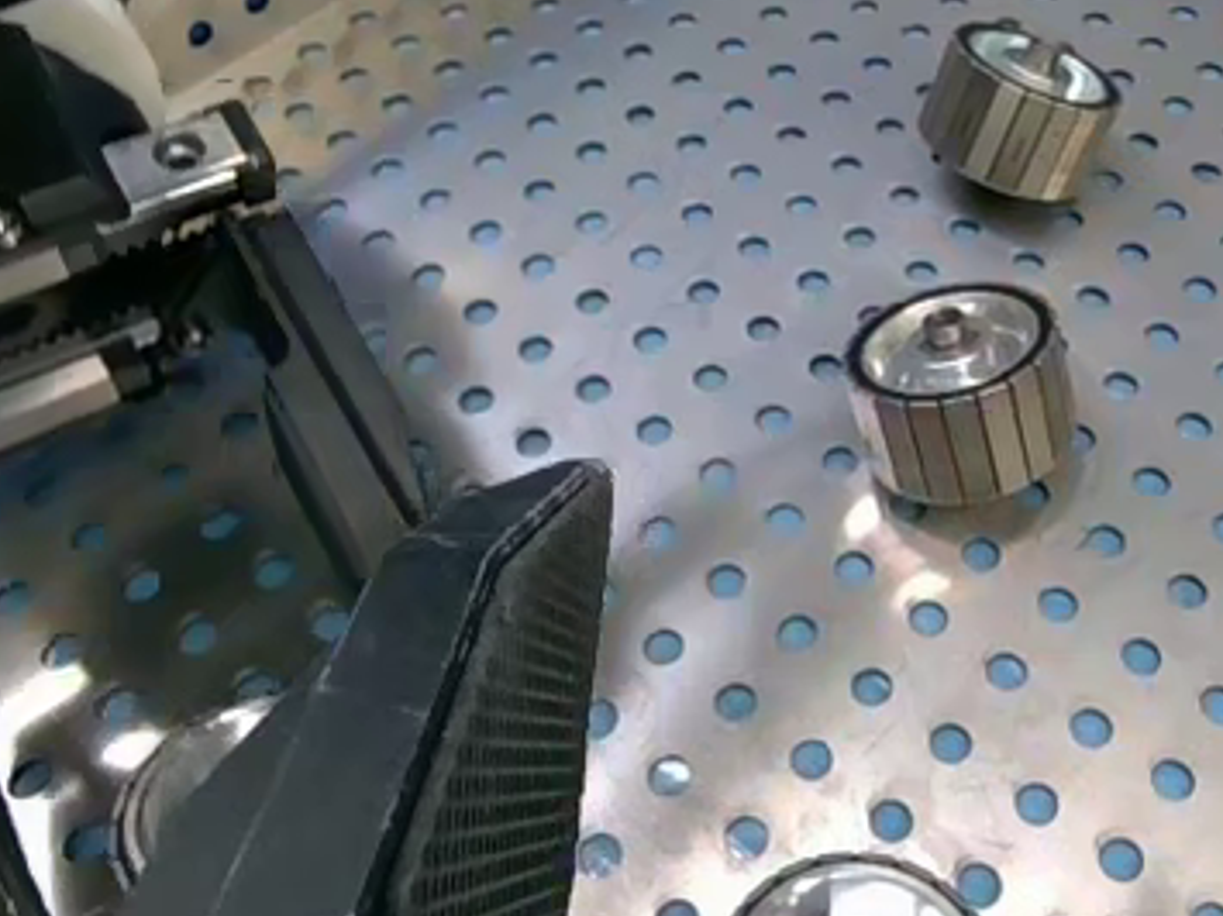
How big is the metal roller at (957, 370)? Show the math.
Real size ≈ 3.5 cm
Edges: (941, 292), (986, 501)
Size in pixels = √((986 − 941)² + (501 − 292)²) = 214 px
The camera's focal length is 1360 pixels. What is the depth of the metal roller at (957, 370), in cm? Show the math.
Distance = focal length × real size / size in pixels = 1360 × 3.5 / 214 = 22.2 cm
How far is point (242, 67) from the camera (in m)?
0.31
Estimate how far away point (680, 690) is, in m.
0.21
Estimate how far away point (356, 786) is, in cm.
6.3
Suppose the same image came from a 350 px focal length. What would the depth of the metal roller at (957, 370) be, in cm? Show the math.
Distance = focal length × real size / size in pixels = 350 × 3.5 / 214 = 5.7 cm
